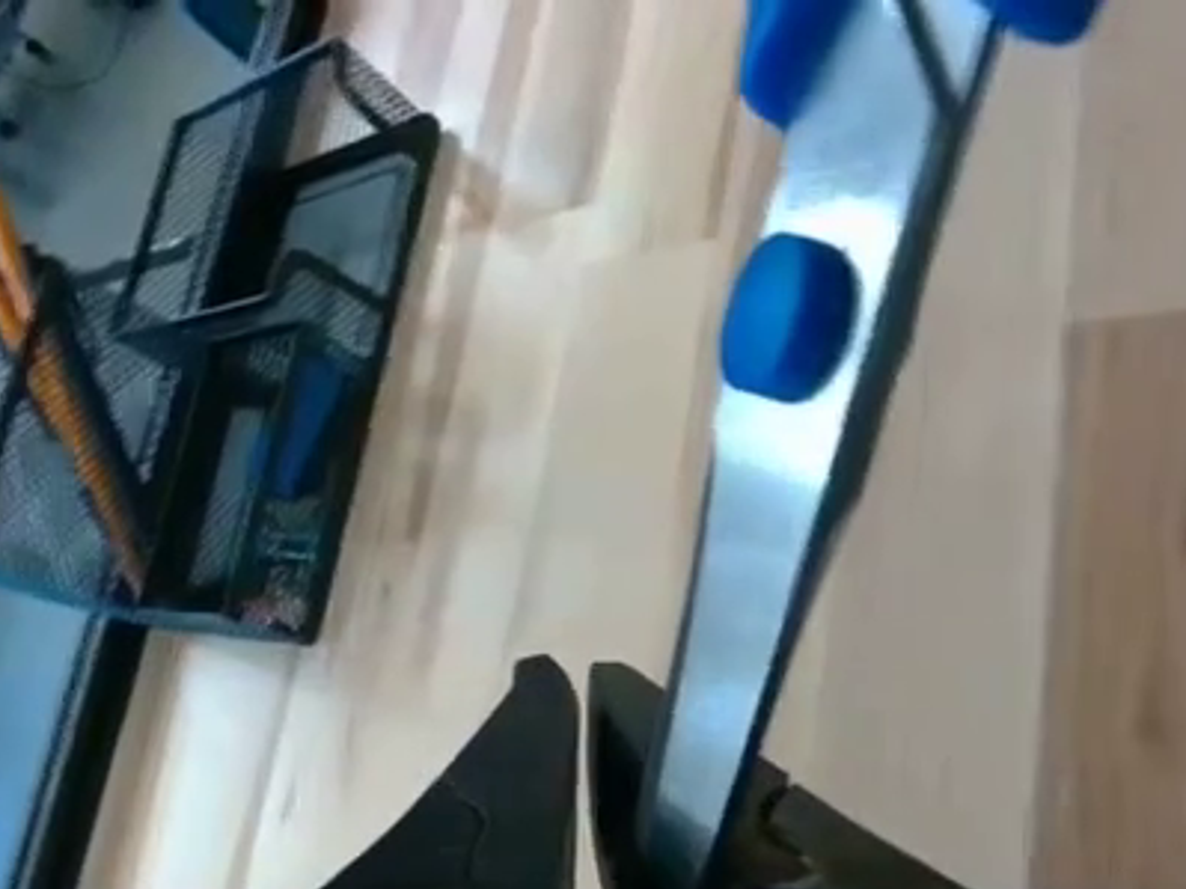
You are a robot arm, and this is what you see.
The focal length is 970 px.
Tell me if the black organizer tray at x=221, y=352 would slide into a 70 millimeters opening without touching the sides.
no

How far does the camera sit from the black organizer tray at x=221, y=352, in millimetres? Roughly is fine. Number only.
336

